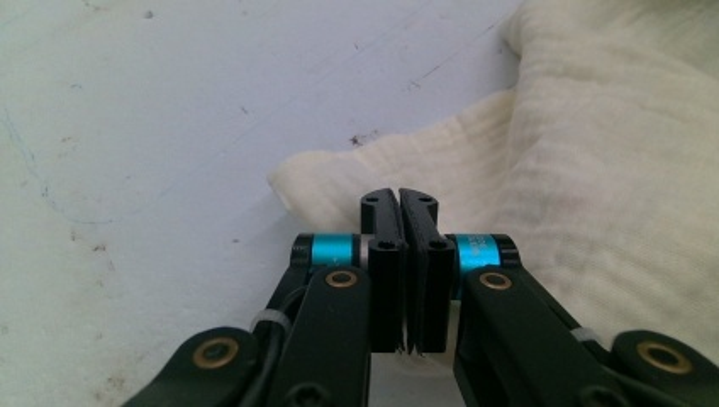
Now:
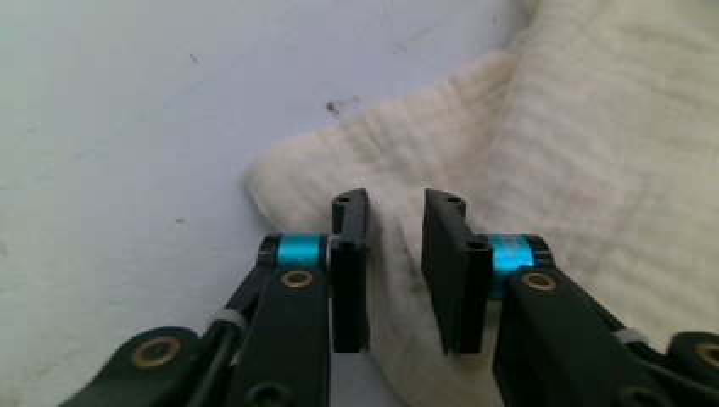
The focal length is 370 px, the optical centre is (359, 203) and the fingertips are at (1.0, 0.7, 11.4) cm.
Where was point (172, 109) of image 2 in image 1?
[228, 152]
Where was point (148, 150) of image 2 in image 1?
[211, 185]
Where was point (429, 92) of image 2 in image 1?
[438, 128]
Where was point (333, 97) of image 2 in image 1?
[357, 132]
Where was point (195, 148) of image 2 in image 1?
[246, 182]
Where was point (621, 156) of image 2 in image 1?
[611, 169]
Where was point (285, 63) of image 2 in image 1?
[317, 107]
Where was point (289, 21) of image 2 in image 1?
[319, 71]
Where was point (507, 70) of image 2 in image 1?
[509, 108]
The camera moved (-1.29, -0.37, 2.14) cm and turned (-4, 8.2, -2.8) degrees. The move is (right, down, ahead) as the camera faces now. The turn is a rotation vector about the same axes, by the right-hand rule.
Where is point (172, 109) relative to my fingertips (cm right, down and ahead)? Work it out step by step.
Same point in image 1: (228, 152)
Lens distortion: small
Corrected for the turn = (228, 152) rotated by (4, -8.2, 2.8) degrees = (166, 113)
Disparity in x = 166 - 172 = -6 px, too small to triangulate
Depth ~ 13.3 cm
Right of the camera = (x - centre x) * depth / focal length = (172 - 359) * 13.3 / 370 = -6.7 cm
Down from the camera = (y - centre y) * depth / focal length = (109 - 203) * 13.3 / 370 = -3.4 cm
Offset = (right, down, depth) - fingertips = (-6.7, -3.4, 13.3) - (1.0, 0.7, 11.4) = (-7.7, -4.1, 1.9) cm
Between the fingers? no
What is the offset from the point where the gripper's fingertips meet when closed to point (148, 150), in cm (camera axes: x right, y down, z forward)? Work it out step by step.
Same point in image 1: (211, 185)
Lens distortion: small
Corrected for the turn = (211, 185) rotated by (4, -8.2, 2.8) degrees = (146, 148)
Disparity in x = 146 - 148 = -2 px, too small to triangulate
Depth ~ 12.6 cm
Right of the camera = (x - centre x) * depth / focal length = (148 - 359) * 12.6 / 370 = -7.2 cm
Down from the camera = (y - centre y) * depth / focal length = (150 - 203) * 12.6 / 370 = -1.8 cm
Offset = (right, down, depth) - fingertips = (-7.2, -1.8, 12.6) - (1.0, 0.7, 11.4) = (-8.2, -2.5, 1.2) cm
Between the fingers? no
